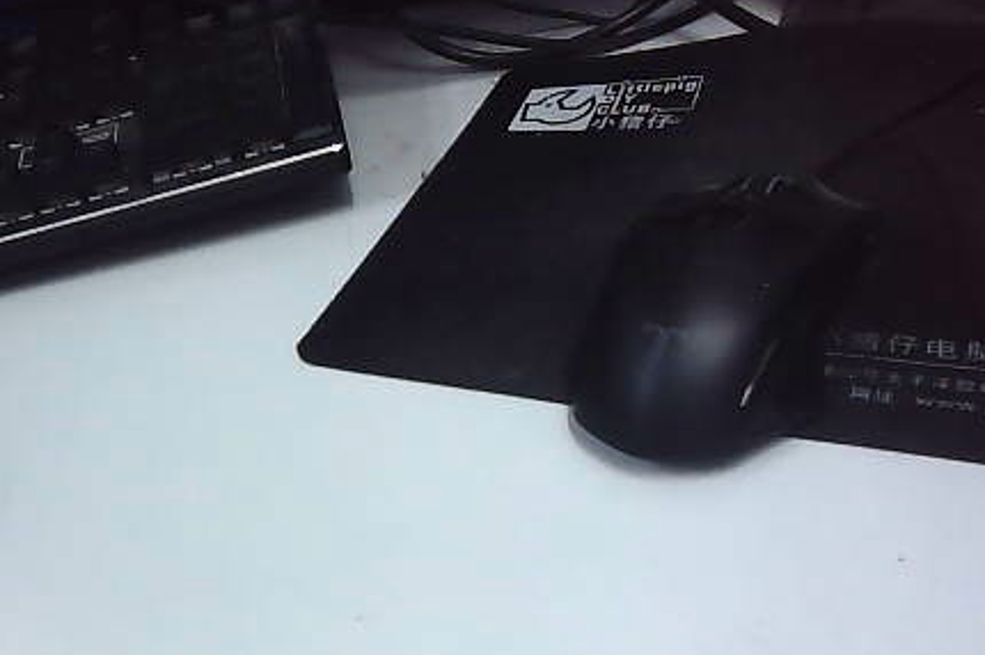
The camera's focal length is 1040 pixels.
What's the grasp width for the mouse?
Answer:
6 cm.
